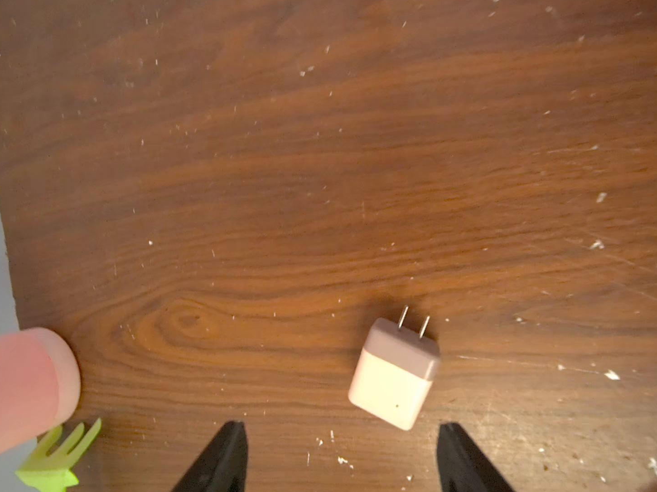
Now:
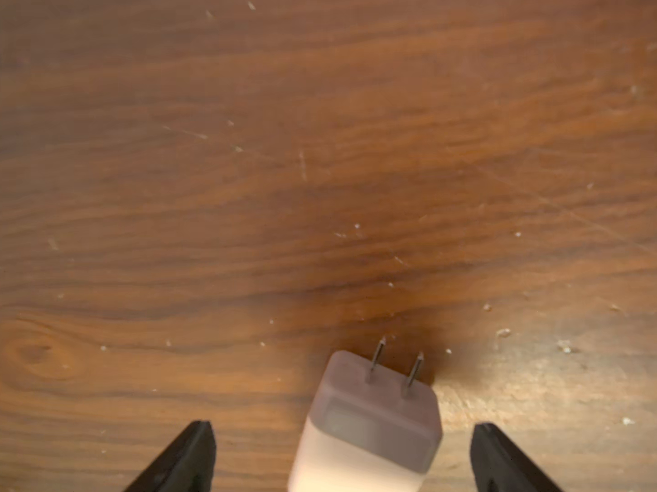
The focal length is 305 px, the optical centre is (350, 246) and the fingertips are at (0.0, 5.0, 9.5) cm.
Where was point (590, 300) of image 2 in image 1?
[529, 288]
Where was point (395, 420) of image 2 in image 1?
[413, 348]
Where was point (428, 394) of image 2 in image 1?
[433, 343]
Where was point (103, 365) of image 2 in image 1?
[232, 328]
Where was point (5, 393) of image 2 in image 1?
[165, 348]
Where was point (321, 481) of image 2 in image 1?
[369, 385]
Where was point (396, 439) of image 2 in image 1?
[413, 360]
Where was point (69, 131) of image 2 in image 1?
[233, 190]
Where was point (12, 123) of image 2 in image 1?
[202, 186]
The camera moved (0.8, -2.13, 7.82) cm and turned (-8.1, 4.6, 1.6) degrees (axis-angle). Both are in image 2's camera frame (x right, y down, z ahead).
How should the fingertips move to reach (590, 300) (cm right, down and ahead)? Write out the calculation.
Match in image 1: (529, 288)
Lens distortion: small
Without the rotation = (529, 288) rotated by (8.1, -4.6, -1.6) degrees = (497, 239)
Disparity in x = 497 − 590 = -93 px
Pixels from centre = 497 − 350 = 147 px
Depth = (focal length × move right − pixels from centre × move ahead) ÷ disparity = (305 × 0.8 − 147 × 7.82) ÷ (-93) = (244 − 1149.54) ÷ (-93) = -905.54 ÷ (-93) = 9.7 cm
Right of the camera = (x − centre x) × depth ÷ focal length = (590 − 350) × 9.7 ÷ 305 = 7.6 cm
Down from the camera = (y − centre y) × depth ÷ focal length = (300 − 246) × 9.7 ÷ 305 = 1.7 cm
From the fingertips = (right, down, depth) − fingertips = (7.6, 1.7, 9.7) − (0.0, 5.0, 9.5) = (7.6, -3.3, 0.2) cm
Would closing now pinch that exact spot? no
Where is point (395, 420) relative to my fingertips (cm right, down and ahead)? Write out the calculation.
Match in image 1: (413, 348)
Lens distortion: small
Without the rotation = (413, 348) rotated by (8.1, -4.6, -1.6) degrees = (388, 300)
Disparity in y = 300 − 420 = -120 px
Pixels from centre = 300 − 246 = 54 px
Depth = (focal length × move down − pixels from centre × move ahead) ÷ disparity = (305 × (-2.13) − 54 × 7.82) ÷ (-120) = (-649.65 − 422.28) ÷ (-120) = -1071.93 ÷ (-120) = 8.9 cm
Right of the camera ≈ 1.3 cm
Down from the camera ≈ 4.7 cm
From the fingertips = (right, down, depth) − fingertips = (1.3, 4.7, 8.9) − (0.0, 5.0, 9.5) = (1.3, -0.3, -0.6) cm
Would closing now pinch that exact spot? yes
